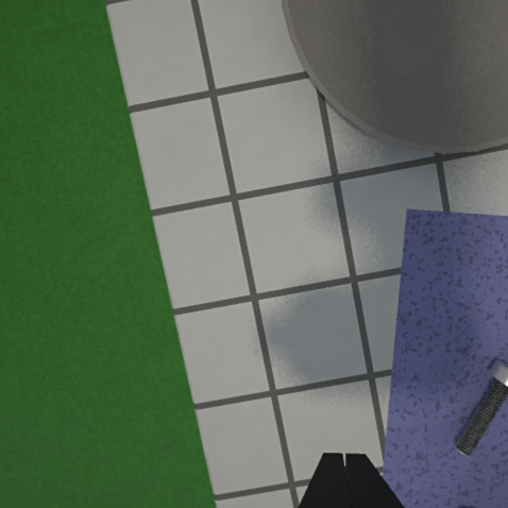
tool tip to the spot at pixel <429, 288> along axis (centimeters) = 14.8
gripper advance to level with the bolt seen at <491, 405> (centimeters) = 13.5
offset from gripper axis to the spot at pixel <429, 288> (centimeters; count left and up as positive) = -5.7, 2.1
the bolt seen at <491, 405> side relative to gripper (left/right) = right
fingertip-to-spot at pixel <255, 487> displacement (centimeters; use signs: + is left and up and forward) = 4.0, -9.5, 15.1
